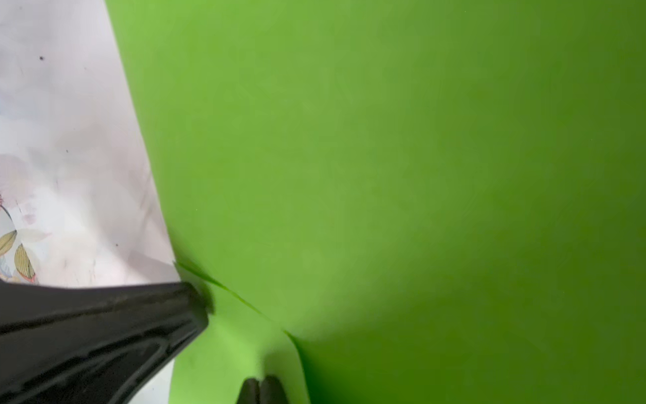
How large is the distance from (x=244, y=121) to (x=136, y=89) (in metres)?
0.043

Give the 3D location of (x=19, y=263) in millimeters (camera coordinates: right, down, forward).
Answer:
(-560, 107, 517)

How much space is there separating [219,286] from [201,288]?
11mm

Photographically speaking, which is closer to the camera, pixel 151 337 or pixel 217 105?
pixel 217 105

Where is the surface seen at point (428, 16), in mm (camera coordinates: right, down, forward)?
(12, -20, 42)

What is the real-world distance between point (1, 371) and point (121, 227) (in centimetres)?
7.3

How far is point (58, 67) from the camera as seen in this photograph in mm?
114

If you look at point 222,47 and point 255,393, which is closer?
point 222,47

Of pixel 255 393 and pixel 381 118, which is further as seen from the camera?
pixel 255 393

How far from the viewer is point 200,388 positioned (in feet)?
0.411

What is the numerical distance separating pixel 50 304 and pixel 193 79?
0.233 feet

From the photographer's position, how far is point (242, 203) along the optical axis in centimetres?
6.9

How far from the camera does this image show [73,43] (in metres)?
0.097

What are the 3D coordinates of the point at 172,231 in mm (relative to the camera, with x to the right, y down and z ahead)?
(-48, 9, 98)

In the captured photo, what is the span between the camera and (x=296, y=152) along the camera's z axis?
0.056 m

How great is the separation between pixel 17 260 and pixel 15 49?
0.575m

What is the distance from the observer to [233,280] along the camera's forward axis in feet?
0.281

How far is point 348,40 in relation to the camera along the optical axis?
1.79 inches

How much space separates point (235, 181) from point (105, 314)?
5.5cm

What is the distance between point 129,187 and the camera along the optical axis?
11.0 cm

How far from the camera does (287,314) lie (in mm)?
76
